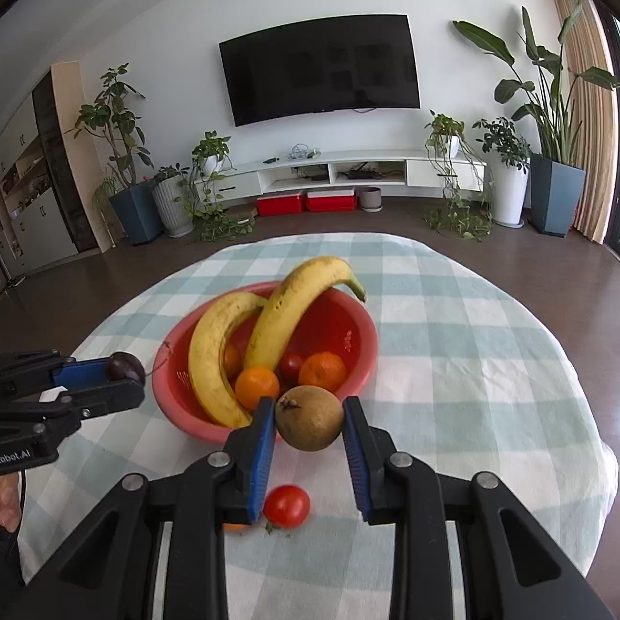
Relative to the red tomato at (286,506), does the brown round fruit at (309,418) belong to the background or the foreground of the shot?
the foreground

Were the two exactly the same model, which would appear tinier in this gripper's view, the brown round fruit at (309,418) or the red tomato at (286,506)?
the red tomato

